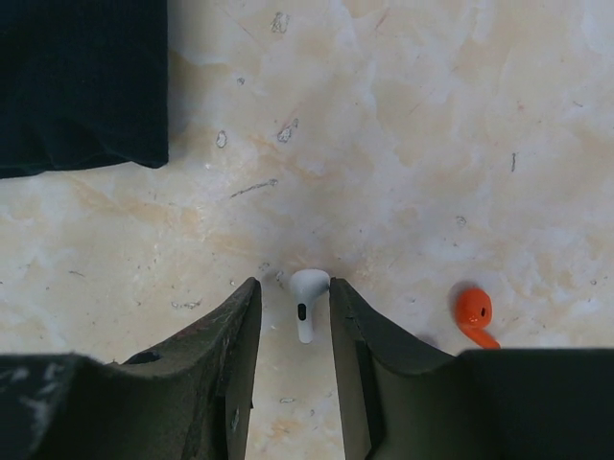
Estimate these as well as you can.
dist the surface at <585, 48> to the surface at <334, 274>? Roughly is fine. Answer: approximately 13 cm
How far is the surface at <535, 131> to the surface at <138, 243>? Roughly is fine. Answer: approximately 16 cm
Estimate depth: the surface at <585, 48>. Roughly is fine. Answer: approximately 14 cm
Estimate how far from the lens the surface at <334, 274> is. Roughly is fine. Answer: approximately 16 cm
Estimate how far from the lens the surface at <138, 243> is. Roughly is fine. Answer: approximately 15 cm
